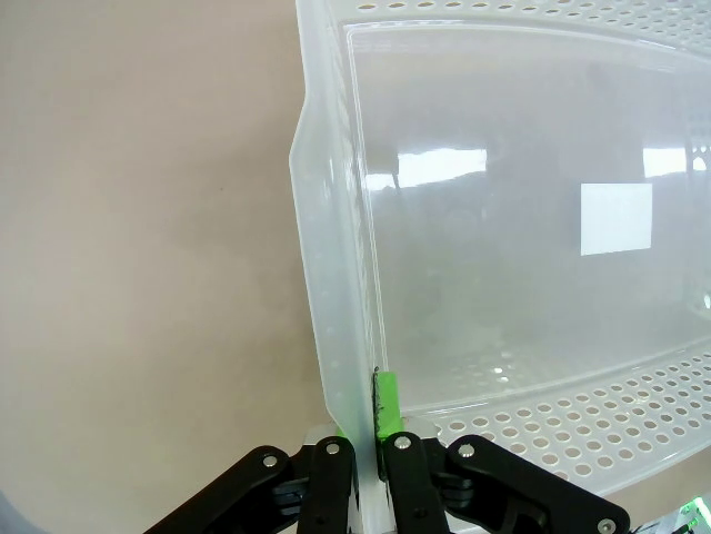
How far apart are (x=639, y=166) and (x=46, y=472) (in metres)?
0.51

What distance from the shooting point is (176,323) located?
0.685 feet

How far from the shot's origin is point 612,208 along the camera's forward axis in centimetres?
18.0

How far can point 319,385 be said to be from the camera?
21.3cm

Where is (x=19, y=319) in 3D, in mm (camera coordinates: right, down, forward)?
(-243, 34, 218)

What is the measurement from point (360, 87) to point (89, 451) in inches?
12.32

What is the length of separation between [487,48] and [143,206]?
0.19 m

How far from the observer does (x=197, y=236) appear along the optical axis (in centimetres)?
19.6

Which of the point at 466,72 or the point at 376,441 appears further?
the point at 466,72

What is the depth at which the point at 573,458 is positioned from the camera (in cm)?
15.2

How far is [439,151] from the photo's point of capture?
17.4 cm

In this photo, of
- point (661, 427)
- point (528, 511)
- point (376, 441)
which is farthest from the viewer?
point (661, 427)

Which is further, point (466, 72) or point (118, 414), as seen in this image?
point (118, 414)

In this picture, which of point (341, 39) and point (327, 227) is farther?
point (341, 39)

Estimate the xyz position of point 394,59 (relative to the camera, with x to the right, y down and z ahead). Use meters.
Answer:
(0.018, -0.096, 0.163)

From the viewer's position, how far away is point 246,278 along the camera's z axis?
20.0cm

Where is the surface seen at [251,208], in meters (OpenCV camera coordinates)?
(-0.050, -0.031, 0.191)

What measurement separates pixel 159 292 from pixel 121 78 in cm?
12.1

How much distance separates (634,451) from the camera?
14.2 cm

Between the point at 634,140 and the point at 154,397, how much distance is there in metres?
0.32

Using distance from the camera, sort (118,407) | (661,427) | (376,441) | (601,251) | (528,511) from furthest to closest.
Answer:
1. (118,407)
2. (601,251)
3. (661,427)
4. (376,441)
5. (528,511)

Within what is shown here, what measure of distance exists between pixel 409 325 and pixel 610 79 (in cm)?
16.8

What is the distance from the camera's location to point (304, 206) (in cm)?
9.3
